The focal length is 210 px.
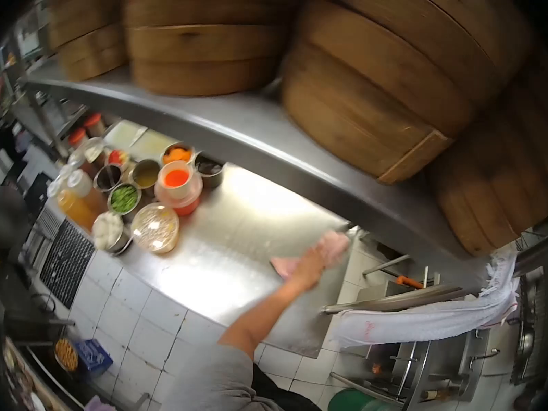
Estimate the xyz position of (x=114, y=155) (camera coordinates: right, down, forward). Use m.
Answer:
(-0.589, -0.195, 0.599)

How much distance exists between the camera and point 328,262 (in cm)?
67.9

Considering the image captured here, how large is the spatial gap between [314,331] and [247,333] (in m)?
0.30

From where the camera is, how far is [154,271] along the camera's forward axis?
1.800ft

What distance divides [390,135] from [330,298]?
2.071 feet

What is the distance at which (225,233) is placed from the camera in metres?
0.66

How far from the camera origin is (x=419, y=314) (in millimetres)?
242

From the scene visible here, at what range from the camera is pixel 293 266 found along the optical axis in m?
0.64

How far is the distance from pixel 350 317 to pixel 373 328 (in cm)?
6.7

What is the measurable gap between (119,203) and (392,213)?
68.2 cm

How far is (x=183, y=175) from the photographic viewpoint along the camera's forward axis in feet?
1.78

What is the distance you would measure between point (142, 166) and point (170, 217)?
0.715ft

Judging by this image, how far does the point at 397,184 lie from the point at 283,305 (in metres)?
0.41

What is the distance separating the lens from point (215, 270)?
1.948ft

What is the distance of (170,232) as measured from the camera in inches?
20.93

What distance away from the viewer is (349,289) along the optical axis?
1.51 m

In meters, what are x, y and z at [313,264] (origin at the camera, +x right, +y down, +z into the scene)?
(0.122, 0.182, 0.629)

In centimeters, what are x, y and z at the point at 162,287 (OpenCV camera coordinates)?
(-33.6, 24.2, 53.2)
